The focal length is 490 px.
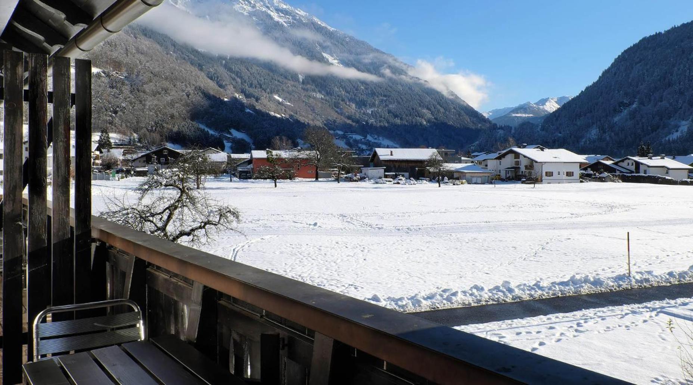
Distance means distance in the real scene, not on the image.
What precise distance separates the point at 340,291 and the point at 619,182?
63.9 meters

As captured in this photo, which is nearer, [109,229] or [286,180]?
[109,229]

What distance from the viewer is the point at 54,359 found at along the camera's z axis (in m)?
1.99

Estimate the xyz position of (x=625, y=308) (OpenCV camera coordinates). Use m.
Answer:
(5.47, 2.26, 9.58)

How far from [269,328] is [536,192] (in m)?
47.9

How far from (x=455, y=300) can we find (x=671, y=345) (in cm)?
389

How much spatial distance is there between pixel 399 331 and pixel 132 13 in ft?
6.26

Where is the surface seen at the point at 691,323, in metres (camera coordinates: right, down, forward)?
(5.95, 2.25, 8.45)

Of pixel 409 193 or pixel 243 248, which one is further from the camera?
pixel 409 193

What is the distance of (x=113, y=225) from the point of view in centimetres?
340

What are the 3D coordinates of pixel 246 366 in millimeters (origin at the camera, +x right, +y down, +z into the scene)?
(-414, 725, 2037)

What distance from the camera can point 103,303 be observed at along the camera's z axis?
234 cm

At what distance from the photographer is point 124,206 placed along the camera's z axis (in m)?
14.3

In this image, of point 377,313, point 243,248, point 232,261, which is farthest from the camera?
point 243,248

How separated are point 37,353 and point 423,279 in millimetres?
10494

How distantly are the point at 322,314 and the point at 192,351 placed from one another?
0.85m

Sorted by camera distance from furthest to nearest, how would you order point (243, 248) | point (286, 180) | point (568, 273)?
point (286, 180) → point (243, 248) → point (568, 273)

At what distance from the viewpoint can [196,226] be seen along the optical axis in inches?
582

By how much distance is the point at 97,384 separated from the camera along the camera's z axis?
1762 mm

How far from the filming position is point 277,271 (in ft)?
41.9

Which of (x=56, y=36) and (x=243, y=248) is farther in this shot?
(x=243, y=248)

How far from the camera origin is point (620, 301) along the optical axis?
1023cm

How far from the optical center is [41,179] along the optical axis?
281 centimetres
